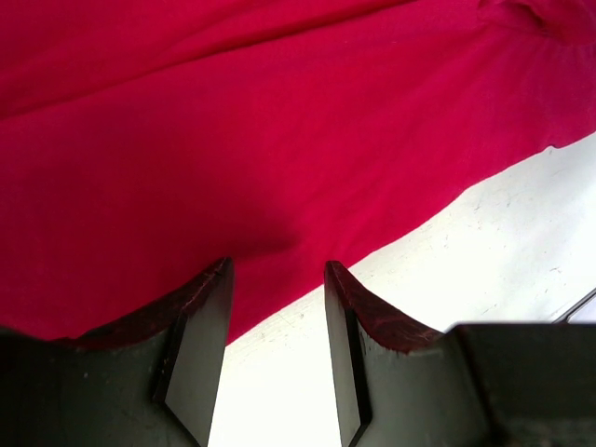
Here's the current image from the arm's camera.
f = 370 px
How far away does the spot at pixel 227,91 sit from the point where this was shot? Answer in centimeters. Format: JSON Answer: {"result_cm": 11.8}
Now find how far the spot at pixel 227,91 is from the spot at pixel 208,411. Answer in centimeters. Format: JSON Answer: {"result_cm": 10.1}
Tell me the distance between the camera and the spot at pixel 152,54. Answer in centimeters. Format: JSON Answer: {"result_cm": 10.2}
i need the depth for the spot at pixel 380,149
Answer in centimeters. Format: JSON Answer: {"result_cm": 16.2}
What's the range from the camera to the spot at pixel 438,181? Answer in centimeters. Format: JSON Answer: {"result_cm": 18.8}
Which has the larger depth value, the spot at pixel 484,194 or the spot at pixel 395,310? Format: JSON Answer: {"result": "spot at pixel 484,194"}
How much distance separates the camera from the spot at pixel 208,411? Answer in centimeters. Format: JSON Answer: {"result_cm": 11.2}
